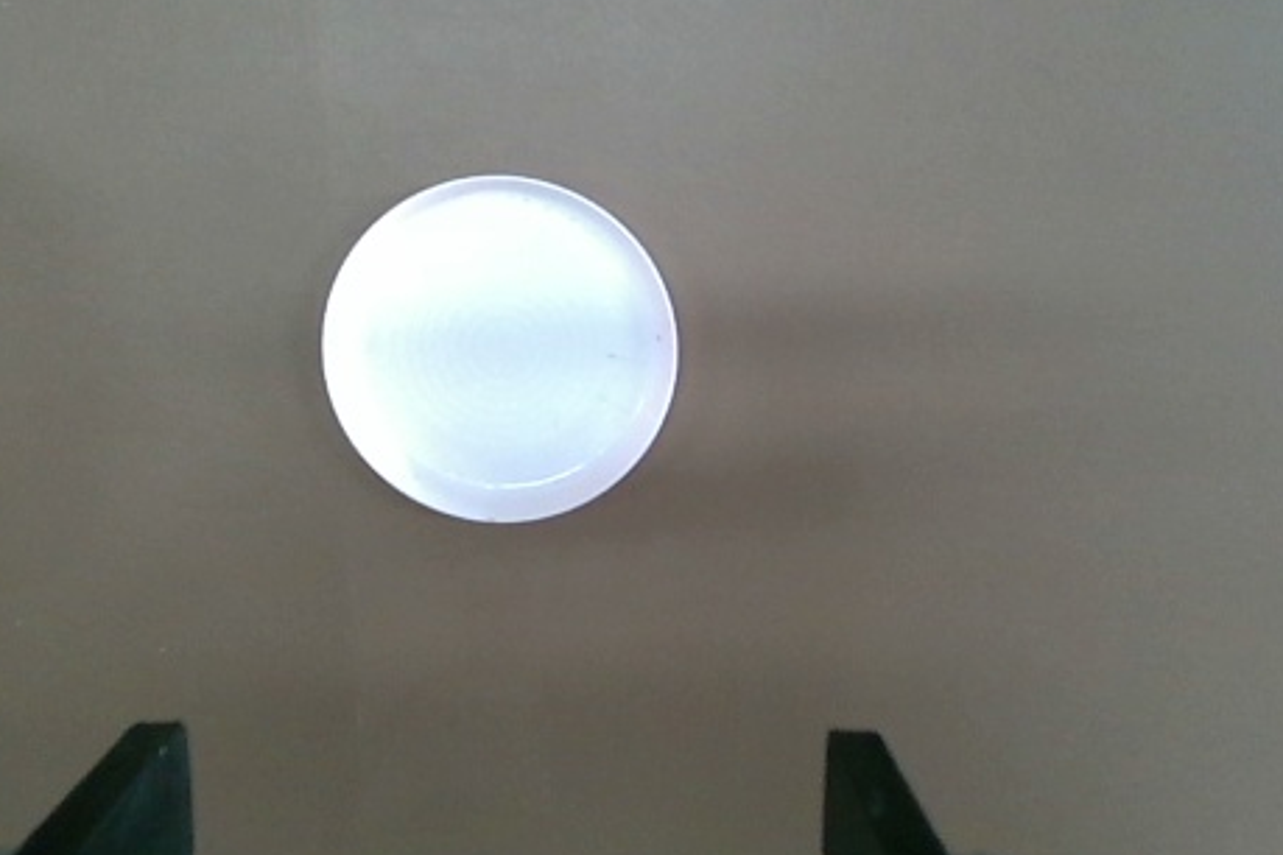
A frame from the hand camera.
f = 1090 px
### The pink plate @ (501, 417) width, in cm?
19 cm

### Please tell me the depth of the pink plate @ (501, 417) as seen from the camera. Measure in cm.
59 cm

